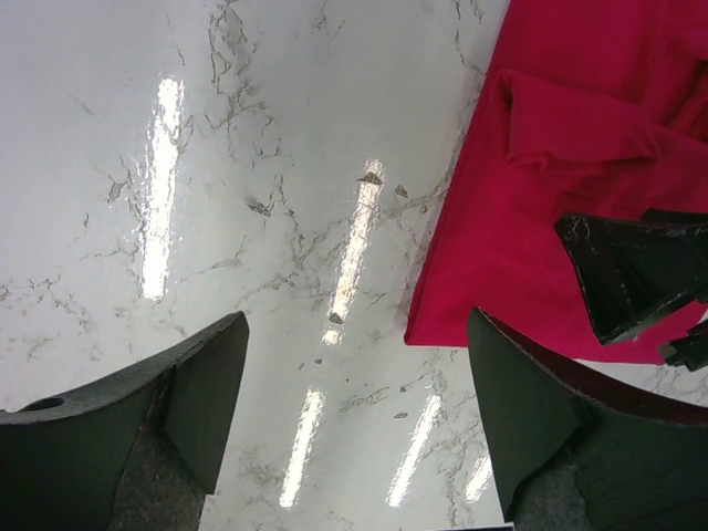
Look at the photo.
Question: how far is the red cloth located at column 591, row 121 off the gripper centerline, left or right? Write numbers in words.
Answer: thirteen centimetres right

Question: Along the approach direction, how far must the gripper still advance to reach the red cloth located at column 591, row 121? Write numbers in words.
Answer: twelve centimetres

